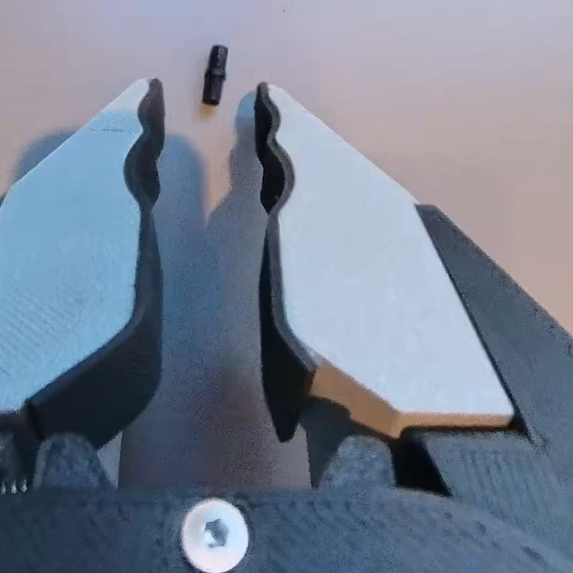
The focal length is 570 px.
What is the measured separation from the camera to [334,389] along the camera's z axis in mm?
74

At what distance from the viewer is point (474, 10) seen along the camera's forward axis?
0.170 metres

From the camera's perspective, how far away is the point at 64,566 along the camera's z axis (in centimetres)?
5.3

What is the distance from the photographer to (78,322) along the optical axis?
0.243 feet

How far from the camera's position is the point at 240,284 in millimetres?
151
